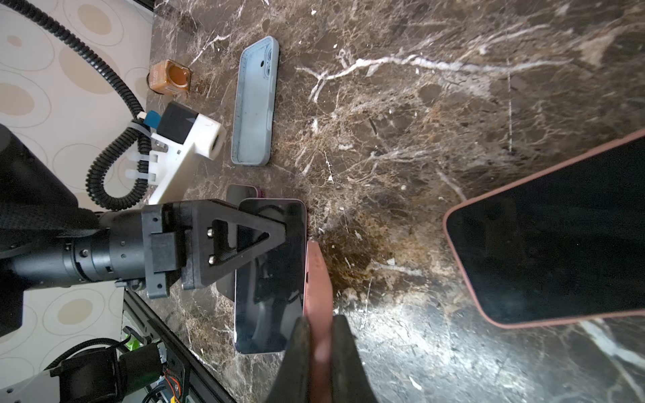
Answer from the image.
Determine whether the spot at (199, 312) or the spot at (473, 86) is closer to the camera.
spot at (473, 86)
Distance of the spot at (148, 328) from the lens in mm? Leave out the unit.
481
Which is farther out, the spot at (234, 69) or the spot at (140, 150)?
spot at (234, 69)
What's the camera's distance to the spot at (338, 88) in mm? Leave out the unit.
227
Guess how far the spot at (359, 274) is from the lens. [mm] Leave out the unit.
204
